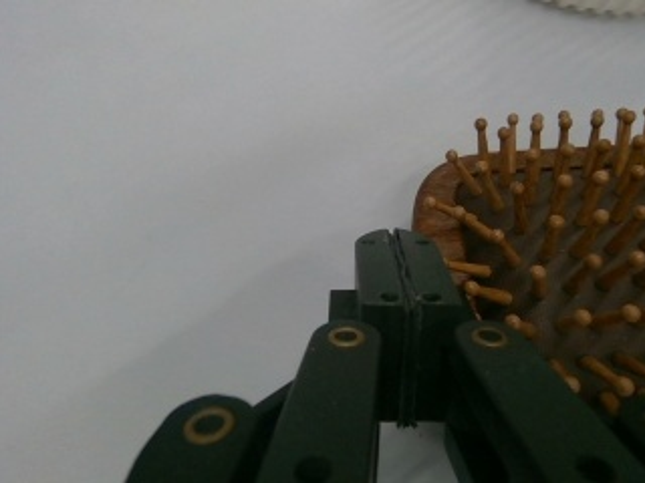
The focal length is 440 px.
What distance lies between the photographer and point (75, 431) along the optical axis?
0.392 feet

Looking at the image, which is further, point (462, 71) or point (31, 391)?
point (462, 71)

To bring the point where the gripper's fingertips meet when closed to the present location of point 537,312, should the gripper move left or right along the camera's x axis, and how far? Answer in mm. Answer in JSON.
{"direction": "right", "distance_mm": 31}

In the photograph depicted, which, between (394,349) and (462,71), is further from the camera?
(462,71)

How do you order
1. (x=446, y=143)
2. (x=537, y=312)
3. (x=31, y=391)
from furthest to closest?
(x=446, y=143), (x=31, y=391), (x=537, y=312)

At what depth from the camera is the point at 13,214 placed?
0.16 metres

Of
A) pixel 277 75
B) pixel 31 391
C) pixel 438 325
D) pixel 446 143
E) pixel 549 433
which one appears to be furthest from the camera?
pixel 277 75

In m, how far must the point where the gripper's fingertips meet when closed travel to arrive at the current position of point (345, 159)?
0.06

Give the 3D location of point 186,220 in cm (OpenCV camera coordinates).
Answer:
(-4.5, -0.7, 14.8)

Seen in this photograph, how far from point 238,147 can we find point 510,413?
0.438 feet

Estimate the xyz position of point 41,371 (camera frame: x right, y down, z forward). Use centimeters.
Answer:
(-8.0, 3.7, 12.9)

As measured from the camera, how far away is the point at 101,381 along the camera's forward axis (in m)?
0.12

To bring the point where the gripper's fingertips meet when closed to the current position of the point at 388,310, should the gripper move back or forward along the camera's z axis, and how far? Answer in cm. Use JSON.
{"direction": "back", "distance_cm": 3.9}

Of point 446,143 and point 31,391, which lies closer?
point 31,391

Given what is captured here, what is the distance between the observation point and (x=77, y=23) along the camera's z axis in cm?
20.9

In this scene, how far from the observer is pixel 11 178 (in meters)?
0.17

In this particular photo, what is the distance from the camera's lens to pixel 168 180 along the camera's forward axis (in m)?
0.16

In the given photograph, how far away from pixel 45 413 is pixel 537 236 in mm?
138

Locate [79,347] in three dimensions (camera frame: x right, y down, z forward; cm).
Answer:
(-7.0, 3.1, 13.1)

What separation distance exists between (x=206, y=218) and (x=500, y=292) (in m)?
0.10

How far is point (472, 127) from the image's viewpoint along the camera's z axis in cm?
15.3

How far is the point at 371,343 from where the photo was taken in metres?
0.07

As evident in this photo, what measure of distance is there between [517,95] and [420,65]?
0.04 meters

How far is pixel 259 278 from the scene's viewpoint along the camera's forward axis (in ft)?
0.44

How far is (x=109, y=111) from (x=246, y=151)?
0.06m

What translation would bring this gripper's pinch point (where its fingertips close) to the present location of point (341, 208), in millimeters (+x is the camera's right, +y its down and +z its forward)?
(-10, -18, 31)

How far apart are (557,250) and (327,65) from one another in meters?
0.12
